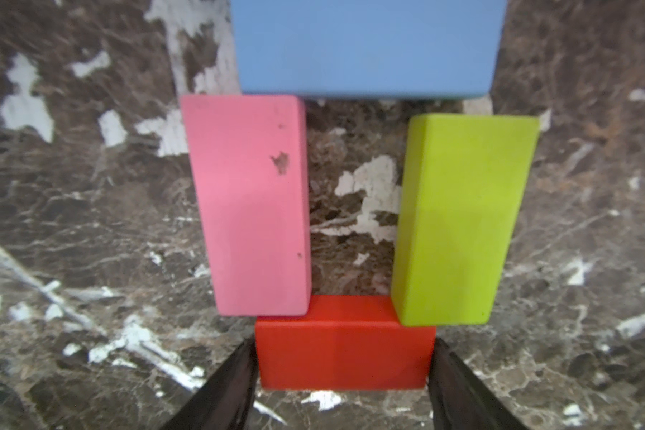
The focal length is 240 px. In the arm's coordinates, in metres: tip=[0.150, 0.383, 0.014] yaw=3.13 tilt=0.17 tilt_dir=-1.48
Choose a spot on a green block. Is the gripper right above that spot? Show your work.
Green block: at (461, 215)
Where the gripper would land: (343, 353)
Error right in the image ≈ 0.032 m
Error up in the image ≈ 0.056 m
Image right, in the arm's axes = (cos(yaw), sin(yaw)) = (cos(3.13), sin(3.13)) = (-1.000, 0.012)
Image up, in the arm's axes = (-sin(yaw), cos(yaw)) = (-0.012, -1.000)
Move = error right × image right + error up × image up = 0.032 × (-1.000, 0.012) + 0.056 × (-0.012, -1.000) = (-0.033, -0.056) m
New position = tip + move = (0.150, 0.383) + (-0.033, -0.056) = (0.117, 0.327) m
Distance to move = √((-0.033)² + (-0.056)²) = 0.065 m
Lined up (within 0.02 m)? 0.065 ≥ 0.02, so no
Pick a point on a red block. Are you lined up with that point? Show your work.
Red block: at (343, 335)
Where the gripper would land: (343, 353)
Error right in the image ≈ 0.000 m
Error up in the image ≈ 0.016 m
Image right, in the arm's axes = (cos(yaw), sin(yaw)) = (cos(3.13), sin(3.13)) = (-1.000, 0.012)
Image up, in the arm's axes = (-sin(yaw), cos(yaw)) = (-0.012, -1.000)
Move = error right × image right + error up × image up = 0.000 × (-1.000, 0.012) + 0.016 × (-0.012, -1.000) = (0.000, -0.016) m
New position = tip + move = (0.150, 0.383) + (0.000, -0.016) = (0.150, 0.367) m
Distance to move = √(0.000² + (-0.016)²) = 0.016 m
Lined up (within 0.02 m)? 0.016 < 0.02, so yes
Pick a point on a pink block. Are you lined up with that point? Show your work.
Pink block: at (249, 204)
Where the gripper would land: (343, 353)
Error right in the image ≈ -0.026 m
Error up in the image ≈ 0.060 m
Image right, in the arm's axes = (cos(yaw), sin(yaw)) = (cos(3.13), sin(3.13)) = (-1.000, 0.012)
Image up, in the arm's axes = (-sin(yaw), cos(yaw)) = (-0.012, -1.000)
Move = error right × image right + error up × image up = -0.026 × (-1.000, 0.012) + 0.060 × (-0.012, -1.000) = (0.025, -0.060) m
New position = tip + move = (0.150, 0.383) + (0.025, -0.060) = (0.175, 0.323) m
Distance to move = √(0.025² + (-0.060)²) = 0.065 m
Lined up (within 0.02 m)? 0.065 ≥ 0.02, so no
